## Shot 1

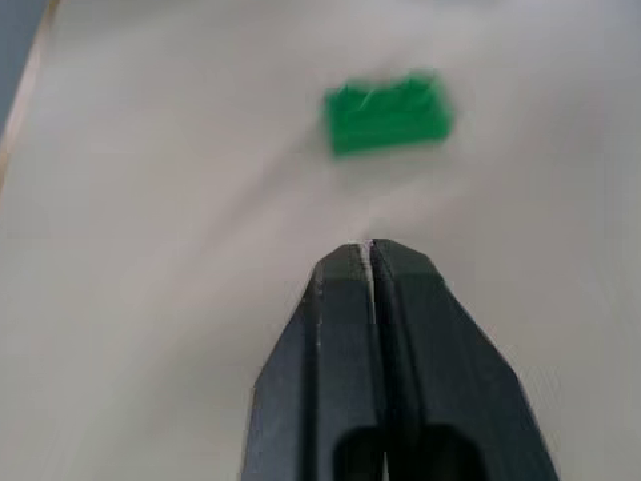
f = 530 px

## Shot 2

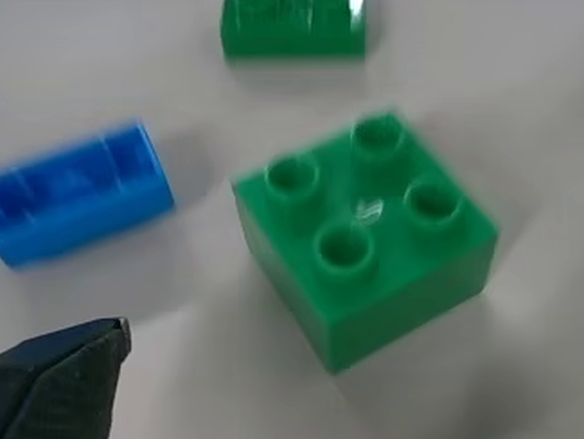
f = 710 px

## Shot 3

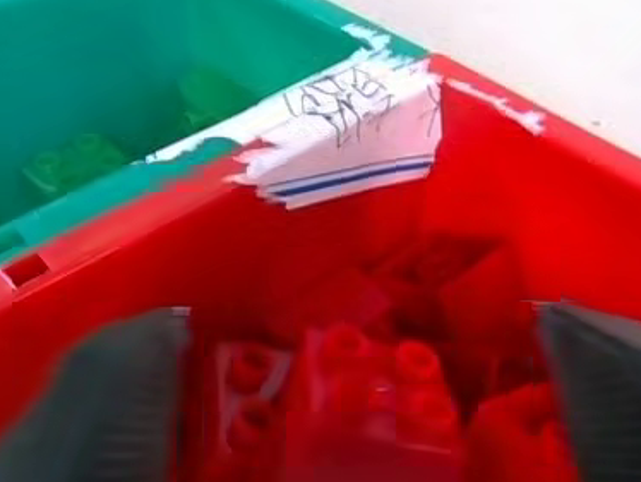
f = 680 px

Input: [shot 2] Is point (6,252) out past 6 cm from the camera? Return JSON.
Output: {"result": true}
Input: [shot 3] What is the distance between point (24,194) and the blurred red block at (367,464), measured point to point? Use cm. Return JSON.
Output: {"result_cm": 18}
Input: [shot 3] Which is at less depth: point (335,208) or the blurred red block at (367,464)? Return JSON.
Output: {"result": "blurred red block at (367,464)"}
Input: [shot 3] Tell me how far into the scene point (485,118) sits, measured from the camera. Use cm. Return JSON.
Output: {"result_cm": 18}
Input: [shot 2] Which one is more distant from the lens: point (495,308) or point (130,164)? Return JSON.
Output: {"result": "point (130,164)"}
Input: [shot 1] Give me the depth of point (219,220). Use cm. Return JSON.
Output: {"result_cm": 13}
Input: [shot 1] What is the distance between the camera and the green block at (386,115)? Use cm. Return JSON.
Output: {"result_cm": 13}
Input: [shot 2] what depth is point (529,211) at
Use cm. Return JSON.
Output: {"result_cm": 14}
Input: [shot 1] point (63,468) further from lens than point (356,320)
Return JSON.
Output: {"result": true}
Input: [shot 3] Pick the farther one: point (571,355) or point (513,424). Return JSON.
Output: {"result": "point (513,424)"}
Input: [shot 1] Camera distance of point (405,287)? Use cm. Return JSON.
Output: {"result_cm": 7}
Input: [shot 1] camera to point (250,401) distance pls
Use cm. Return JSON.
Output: {"result_cm": 10}
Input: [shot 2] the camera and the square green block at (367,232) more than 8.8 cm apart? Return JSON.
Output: {"result": true}
